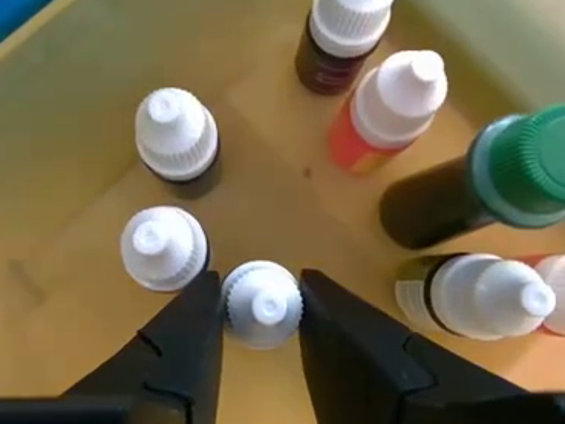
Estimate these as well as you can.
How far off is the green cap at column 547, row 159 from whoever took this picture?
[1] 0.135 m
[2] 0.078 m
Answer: [2]
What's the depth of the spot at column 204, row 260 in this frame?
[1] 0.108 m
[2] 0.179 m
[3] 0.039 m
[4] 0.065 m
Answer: [1]
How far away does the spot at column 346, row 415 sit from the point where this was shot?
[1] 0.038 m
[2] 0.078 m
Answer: [2]
